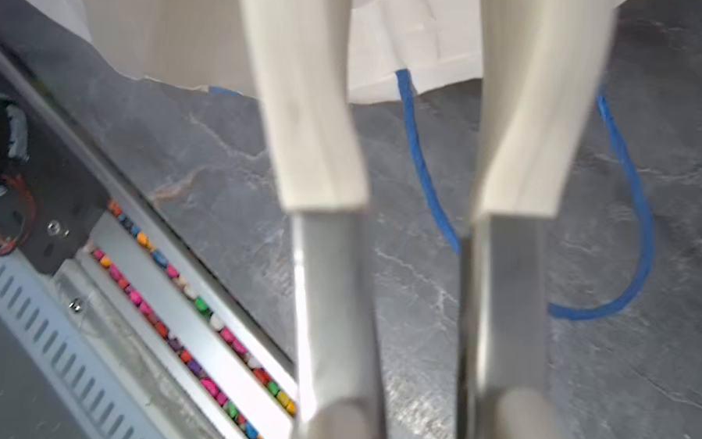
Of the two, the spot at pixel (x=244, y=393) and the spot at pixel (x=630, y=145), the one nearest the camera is the spot at pixel (x=630, y=145).
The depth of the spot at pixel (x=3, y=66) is 0.44 metres.
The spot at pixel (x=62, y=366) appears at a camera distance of 0.39 metres.
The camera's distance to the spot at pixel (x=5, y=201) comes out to 0.42 metres.
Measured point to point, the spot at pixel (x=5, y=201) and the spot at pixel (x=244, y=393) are 0.22 metres apart.
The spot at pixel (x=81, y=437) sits 0.37 metres from the camera.
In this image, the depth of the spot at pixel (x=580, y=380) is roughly 0.25 metres.
